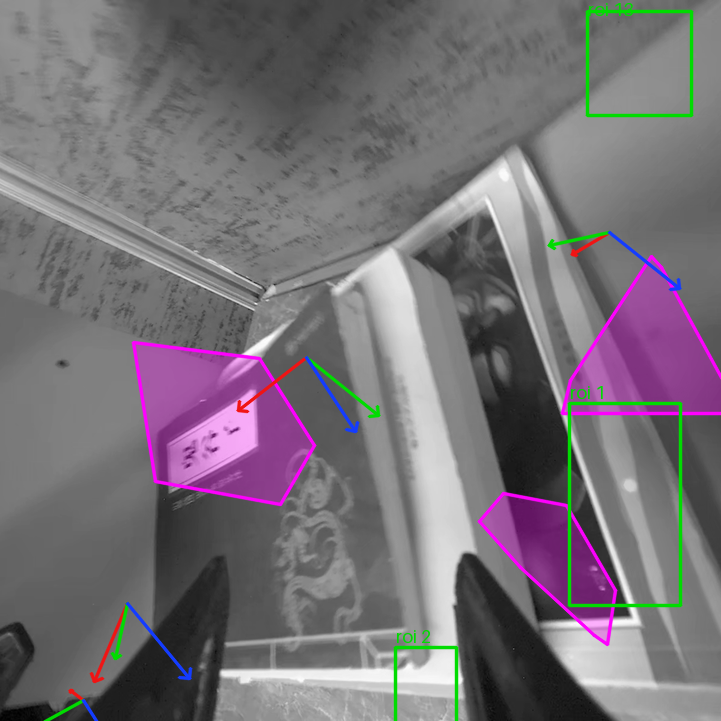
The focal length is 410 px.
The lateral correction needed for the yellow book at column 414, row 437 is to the right.
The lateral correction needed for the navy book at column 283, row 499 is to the left.
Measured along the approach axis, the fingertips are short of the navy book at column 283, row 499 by 2.8 inches.
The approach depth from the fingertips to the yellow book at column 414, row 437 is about 2.2 inches.
